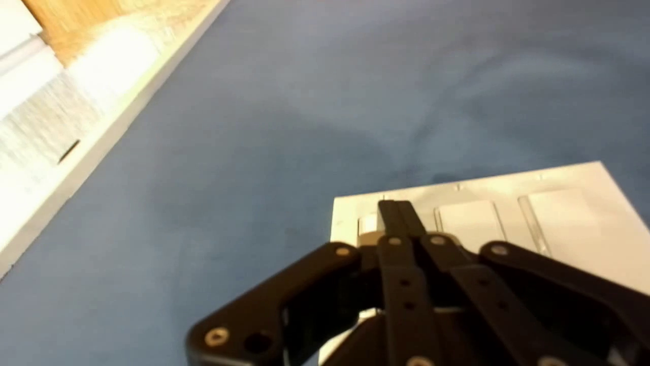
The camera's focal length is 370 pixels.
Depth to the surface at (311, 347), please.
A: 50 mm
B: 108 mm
B
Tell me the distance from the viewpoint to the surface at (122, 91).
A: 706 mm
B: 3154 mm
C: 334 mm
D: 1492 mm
D
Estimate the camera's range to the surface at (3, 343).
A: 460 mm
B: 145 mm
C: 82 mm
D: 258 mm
D
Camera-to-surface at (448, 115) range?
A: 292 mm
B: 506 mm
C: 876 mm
A
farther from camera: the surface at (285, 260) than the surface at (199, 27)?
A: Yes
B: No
B
